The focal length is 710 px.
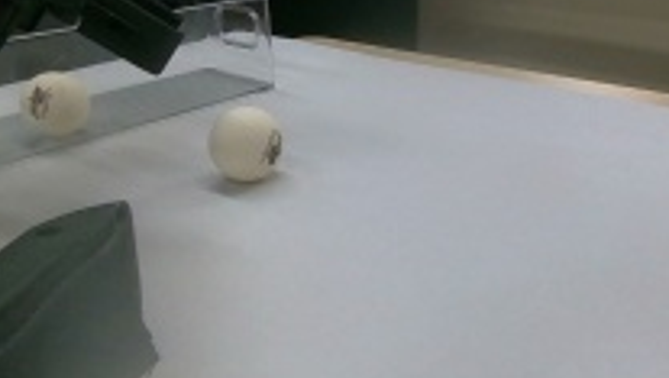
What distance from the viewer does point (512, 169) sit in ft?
1.226

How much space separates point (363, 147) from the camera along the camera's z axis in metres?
0.421

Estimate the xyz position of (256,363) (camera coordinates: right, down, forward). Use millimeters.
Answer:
(-25, 59, 241)

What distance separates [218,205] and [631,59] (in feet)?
4.781

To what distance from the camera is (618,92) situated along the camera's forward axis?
56.1cm

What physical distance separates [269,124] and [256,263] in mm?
96

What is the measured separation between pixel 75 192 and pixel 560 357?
27.1 cm

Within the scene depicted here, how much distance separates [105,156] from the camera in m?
0.437

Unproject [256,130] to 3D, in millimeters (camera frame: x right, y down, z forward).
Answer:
(-39, -30, 369)

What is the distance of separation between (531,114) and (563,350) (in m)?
0.247

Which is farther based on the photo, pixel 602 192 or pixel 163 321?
pixel 602 192

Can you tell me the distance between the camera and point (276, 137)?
37.6 centimetres

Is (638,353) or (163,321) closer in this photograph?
(638,353)

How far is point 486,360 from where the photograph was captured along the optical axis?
0.230m

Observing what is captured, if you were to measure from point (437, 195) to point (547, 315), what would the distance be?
0.112 m

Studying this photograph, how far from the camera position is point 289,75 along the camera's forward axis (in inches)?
22.64

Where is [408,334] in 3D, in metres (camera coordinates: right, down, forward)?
(0.027, 0.051, 0.248)

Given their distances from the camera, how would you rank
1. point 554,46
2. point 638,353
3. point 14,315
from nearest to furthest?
point 14,315
point 638,353
point 554,46

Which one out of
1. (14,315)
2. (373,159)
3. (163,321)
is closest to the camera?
(14,315)

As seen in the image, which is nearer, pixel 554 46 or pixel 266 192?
pixel 266 192

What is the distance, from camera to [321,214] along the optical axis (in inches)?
13.43

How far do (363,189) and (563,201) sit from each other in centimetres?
10.2

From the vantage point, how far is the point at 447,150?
0.407 m
